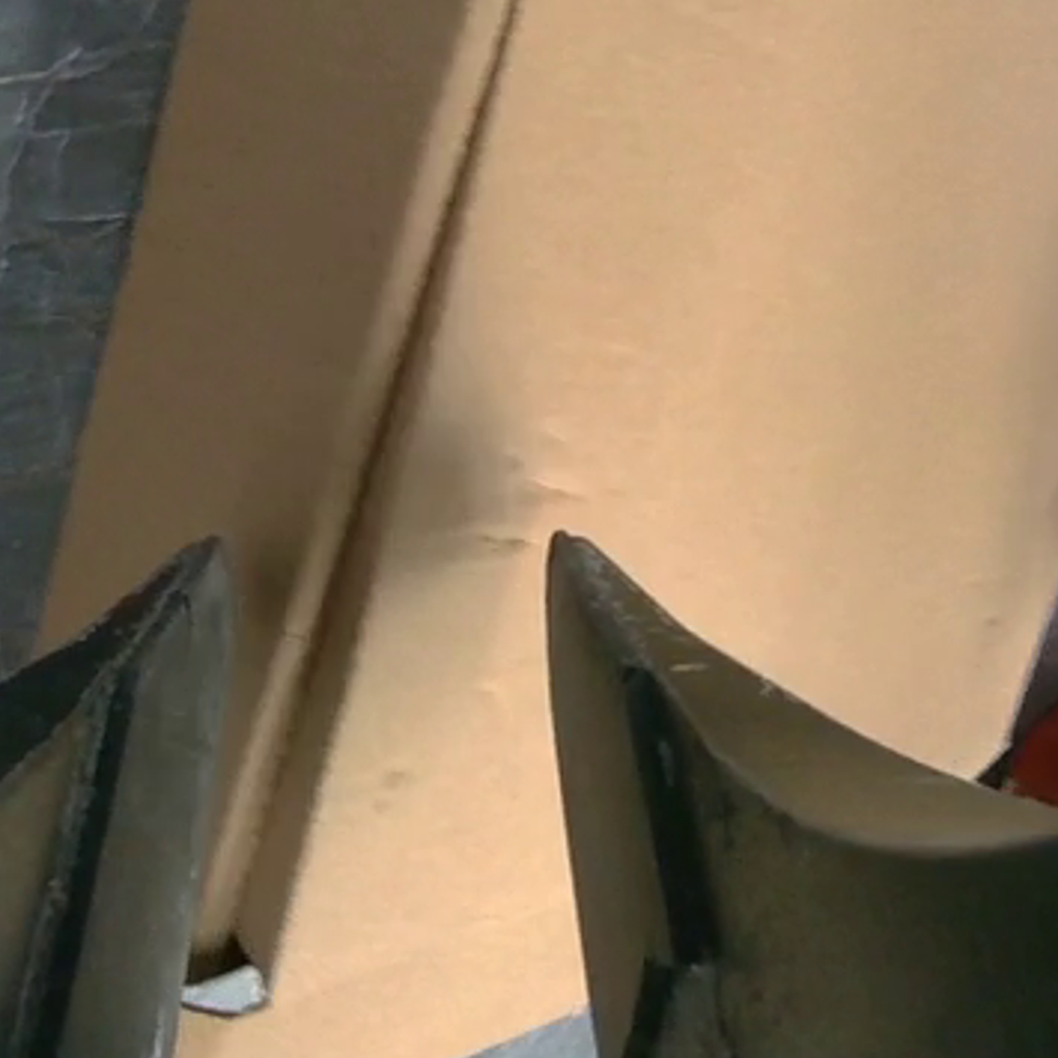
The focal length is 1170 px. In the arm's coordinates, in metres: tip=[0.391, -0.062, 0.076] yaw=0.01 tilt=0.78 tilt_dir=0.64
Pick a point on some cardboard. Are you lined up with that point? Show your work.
Cardboard: pixel (835, 153)
Going straight down, the gripper lands at: (381, 560)
Gap right in the image ~ 0.086 m
Gap up in the image ~ 0.040 m
Image right, in the arm's axes = (cos(yaw), sin(yaw)) = (cos(0.01), sin(0.01)) = (1.000, 0.010)
Image up, in the arm's axes = (-sin(yaw), cos(yaw)) = (-0.010, 1.000)
Move = gap right * image right + gap up * image up = 0.086 * (1.000, 0.010) + 0.040 * (-0.010, 1.000) = (0.086, 0.041) m
New position = tip + move = (0.391, -0.062) + (0.086, 0.041) = (0.477, -0.021) m
Distance to move = sqrt(0.086**2 + 0.041**2) = 0.095 m
Lined up (within 0.02 m)? 0.095 >= 0.02, so no
